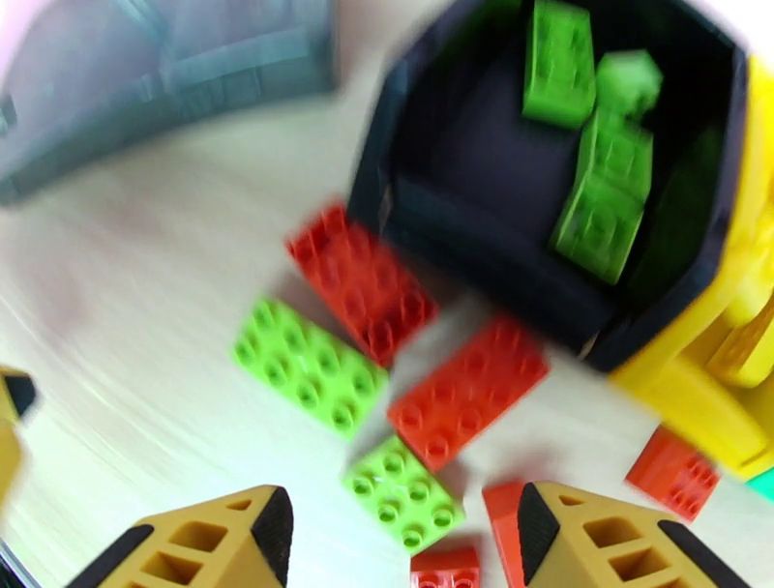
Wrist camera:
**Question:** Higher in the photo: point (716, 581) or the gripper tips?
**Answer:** the gripper tips

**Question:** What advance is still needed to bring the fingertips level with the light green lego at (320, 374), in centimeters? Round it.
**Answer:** 7 centimeters

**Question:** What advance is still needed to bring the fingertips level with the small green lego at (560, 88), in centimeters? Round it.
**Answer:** 13 centimeters

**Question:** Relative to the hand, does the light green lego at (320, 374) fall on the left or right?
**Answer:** left

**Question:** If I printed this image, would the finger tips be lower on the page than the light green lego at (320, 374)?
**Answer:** yes

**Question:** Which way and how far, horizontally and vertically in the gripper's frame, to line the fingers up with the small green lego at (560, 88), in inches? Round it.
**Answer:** right by 3 inches / up by 4 inches

